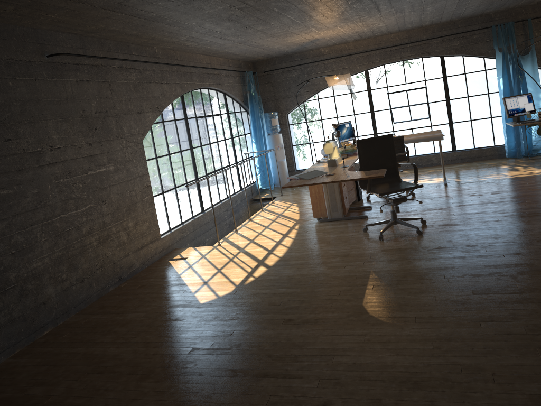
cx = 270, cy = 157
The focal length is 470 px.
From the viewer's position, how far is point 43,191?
393 cm

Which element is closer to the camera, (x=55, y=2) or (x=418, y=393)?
(x=418, y=393)

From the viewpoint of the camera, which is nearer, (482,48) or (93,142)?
(93,142)

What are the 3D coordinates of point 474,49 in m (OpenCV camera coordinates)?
(3.57, -1.88, 8.15)

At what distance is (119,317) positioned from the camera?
12.6ft

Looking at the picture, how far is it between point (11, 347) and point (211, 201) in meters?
2.57

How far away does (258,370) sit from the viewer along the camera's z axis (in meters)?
2.70

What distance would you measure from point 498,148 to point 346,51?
10.6 ft

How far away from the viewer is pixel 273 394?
2.44 meters

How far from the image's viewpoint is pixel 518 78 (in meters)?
7.81

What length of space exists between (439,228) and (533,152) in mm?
4246

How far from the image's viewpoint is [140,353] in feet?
10.3

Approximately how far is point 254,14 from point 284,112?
4430 mm

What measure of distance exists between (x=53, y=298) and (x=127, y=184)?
4.85ft

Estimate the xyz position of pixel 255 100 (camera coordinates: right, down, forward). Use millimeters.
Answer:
(-270, -1069, 8680)

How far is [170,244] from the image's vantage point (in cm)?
568

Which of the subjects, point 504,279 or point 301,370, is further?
point 504,279

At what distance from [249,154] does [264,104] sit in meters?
18.5

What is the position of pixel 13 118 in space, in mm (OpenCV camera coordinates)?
(-2061, -317, 3739)

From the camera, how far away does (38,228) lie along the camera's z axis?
3.84 m

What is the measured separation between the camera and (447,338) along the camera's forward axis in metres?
2.71

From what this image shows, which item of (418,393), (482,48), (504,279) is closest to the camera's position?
(418,393)

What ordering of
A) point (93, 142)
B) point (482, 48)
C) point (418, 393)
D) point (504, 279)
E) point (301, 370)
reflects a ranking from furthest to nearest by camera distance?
point (482, 48)
point (93, 142)
point (504, 279)
point (301, 370)
point (418, 393)
